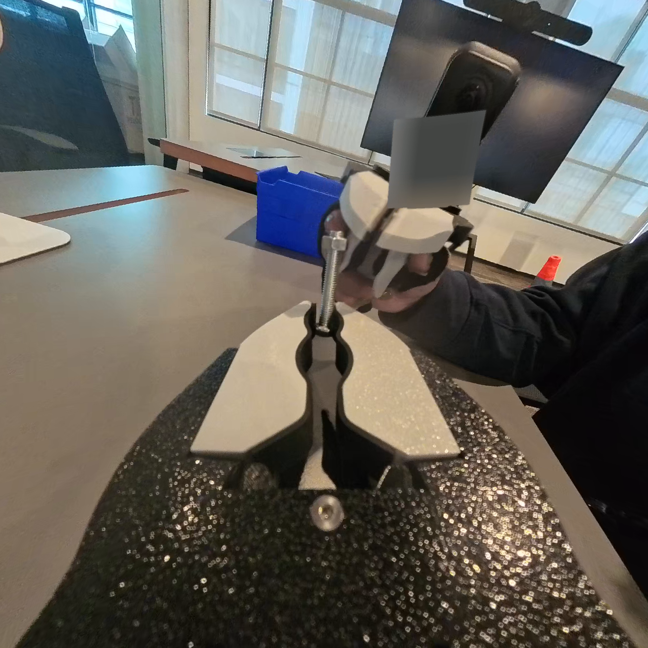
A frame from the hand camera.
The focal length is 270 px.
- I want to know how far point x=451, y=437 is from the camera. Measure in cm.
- About 6.7 cm
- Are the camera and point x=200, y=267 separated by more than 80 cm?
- No
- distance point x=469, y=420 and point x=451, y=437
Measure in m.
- About 0.009 m
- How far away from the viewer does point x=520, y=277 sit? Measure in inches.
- About 155.3 in
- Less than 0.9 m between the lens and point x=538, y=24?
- No
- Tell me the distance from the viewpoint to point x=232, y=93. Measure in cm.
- About 344.6 cm
